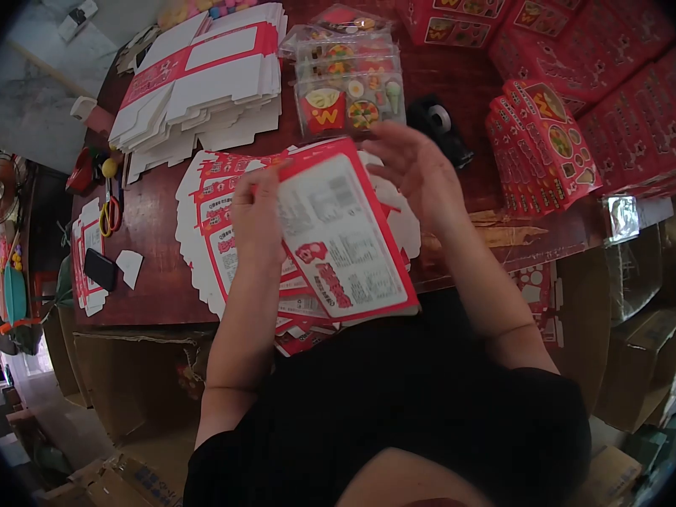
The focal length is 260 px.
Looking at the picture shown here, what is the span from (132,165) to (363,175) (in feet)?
2.081

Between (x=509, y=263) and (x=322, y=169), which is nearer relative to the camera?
(x=322, y=169)

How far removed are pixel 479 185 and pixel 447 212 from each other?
248mm

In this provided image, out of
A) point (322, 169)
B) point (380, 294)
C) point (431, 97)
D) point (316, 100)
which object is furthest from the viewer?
point (316, 100)

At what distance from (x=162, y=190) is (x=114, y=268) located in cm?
24.6

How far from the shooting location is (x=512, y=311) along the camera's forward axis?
0.951 ft

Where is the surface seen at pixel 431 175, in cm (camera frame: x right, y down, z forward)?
(9.4, -7.8, 24.2)

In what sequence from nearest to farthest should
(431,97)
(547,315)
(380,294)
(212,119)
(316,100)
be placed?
(380,294) → (431,97) → (316,100) → (212,119) → (547,315)

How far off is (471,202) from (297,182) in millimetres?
339

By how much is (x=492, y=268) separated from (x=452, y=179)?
5.07 inches

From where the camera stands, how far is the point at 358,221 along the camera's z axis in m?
0.269

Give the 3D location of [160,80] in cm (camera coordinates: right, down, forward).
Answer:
(-42.1, -40.1, 39.8)

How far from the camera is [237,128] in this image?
476 millimetres

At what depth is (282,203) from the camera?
27.6 cm

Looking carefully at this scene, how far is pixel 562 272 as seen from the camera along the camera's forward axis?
28.21 inches

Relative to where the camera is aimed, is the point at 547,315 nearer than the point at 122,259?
No

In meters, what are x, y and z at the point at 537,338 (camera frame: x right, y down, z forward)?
(0.278, 0.121, 0.270)

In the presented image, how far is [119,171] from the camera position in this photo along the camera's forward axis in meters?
0.501

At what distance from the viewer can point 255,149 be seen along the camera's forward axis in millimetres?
476

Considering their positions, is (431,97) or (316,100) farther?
(316,100)

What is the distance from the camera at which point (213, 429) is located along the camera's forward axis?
21.3 centimetres

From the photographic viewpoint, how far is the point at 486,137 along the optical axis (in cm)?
43.5

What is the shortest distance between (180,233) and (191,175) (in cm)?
12.0
